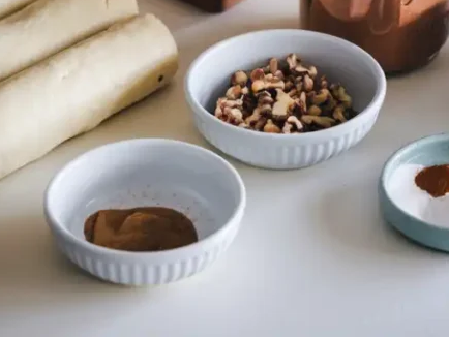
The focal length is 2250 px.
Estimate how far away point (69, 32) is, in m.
1.235
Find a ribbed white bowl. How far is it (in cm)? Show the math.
Position in the image: (141, 189)
Endpoints: (48, 212), (244, 202)
Span in the image = sqrt((244 - 48)^2 + (212 - 202)^2) = 196 px
Real span ≈ 10.1 cm
Depth = focal length * real span / span in the image = 2250 * 10.1 / 196 = 115.9 cm
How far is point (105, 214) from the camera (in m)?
1.127
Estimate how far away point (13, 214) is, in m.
1.160
